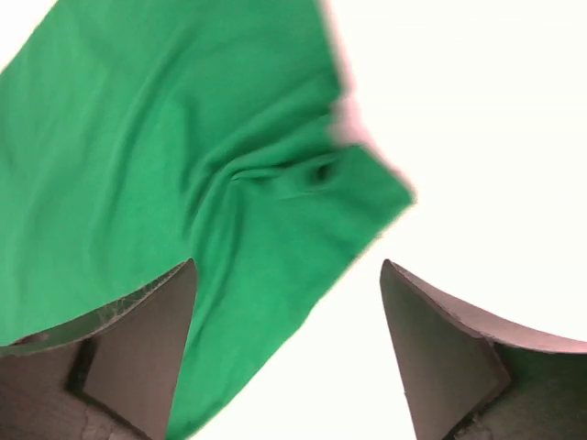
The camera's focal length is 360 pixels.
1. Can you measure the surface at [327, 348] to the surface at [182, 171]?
17 centimetres
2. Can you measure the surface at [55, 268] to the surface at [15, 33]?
20 centimetres
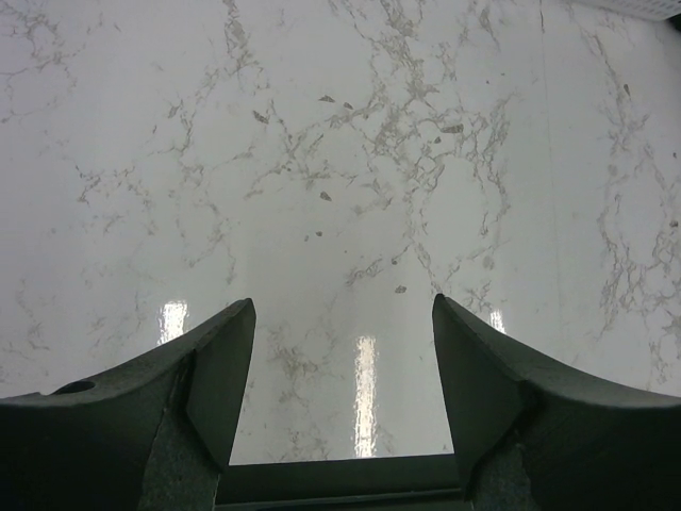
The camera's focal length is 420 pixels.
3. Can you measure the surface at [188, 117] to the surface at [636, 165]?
47 centimetres
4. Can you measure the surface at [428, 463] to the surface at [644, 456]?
34 centimetres
